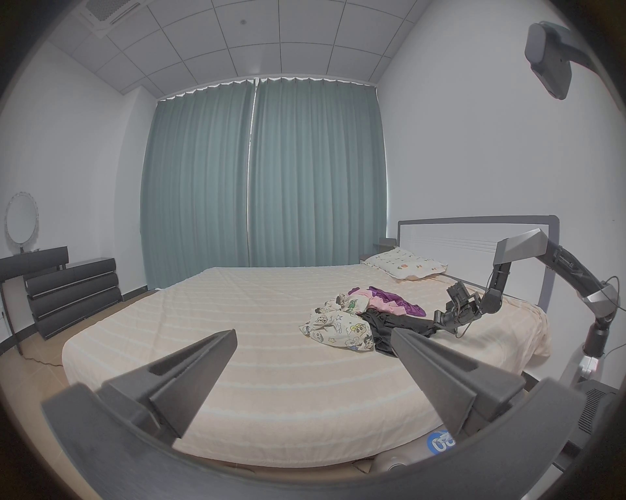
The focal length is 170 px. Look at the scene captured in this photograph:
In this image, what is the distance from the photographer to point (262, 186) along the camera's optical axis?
184.7 cm

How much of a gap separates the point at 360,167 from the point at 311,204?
0.79 m

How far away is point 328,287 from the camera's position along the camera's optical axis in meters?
1.04

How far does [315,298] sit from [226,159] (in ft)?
6.28

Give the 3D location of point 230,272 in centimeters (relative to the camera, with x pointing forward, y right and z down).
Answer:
(140.8, -72.5, 20.3)

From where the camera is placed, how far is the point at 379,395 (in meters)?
0.29

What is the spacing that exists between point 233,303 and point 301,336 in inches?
17.13

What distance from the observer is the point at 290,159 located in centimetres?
183.8

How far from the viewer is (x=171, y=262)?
72.88 inches

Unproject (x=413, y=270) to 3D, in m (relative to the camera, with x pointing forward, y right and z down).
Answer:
(1.097, 0.722, 0.150)

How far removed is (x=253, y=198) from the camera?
1.85 metres

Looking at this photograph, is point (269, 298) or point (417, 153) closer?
point (269, 298)

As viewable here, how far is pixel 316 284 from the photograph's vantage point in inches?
43.92

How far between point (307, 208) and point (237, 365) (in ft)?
5.74

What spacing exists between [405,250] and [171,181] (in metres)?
2.90

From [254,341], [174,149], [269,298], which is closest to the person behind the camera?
[254,341]

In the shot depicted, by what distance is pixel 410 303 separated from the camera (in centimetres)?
73.9

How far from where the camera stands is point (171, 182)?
5.612 feet

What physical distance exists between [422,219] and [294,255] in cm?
139.6

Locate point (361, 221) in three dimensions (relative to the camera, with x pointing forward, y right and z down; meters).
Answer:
(2.037, 0.610, -0.354)

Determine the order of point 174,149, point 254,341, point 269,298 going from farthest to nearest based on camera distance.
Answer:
1. point 174,149
2. point 269,298
3. point 254,341

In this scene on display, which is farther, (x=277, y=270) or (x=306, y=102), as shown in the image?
(x=306, y=102)
